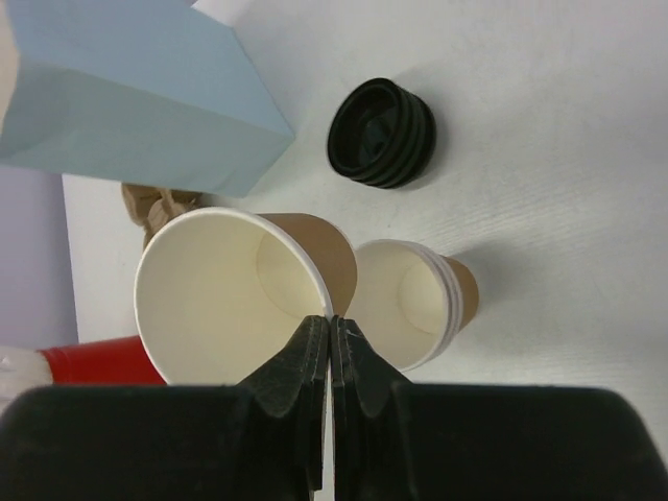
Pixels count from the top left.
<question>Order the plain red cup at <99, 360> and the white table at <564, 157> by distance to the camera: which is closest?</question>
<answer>Pretty sure it's the white table.</answer>
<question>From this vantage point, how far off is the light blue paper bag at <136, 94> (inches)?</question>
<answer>Its depth is about 12.9 inches.</answer>
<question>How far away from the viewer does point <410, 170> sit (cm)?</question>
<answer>Close to 35.4 centimetres.</answer>
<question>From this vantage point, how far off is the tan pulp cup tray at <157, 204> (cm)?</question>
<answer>52.8 centimetres from the camera.</answer>
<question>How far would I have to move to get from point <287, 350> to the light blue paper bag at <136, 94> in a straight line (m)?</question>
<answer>Around 0.309 metres, point to point.</answer>
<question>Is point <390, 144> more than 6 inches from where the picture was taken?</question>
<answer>Yes</answer>
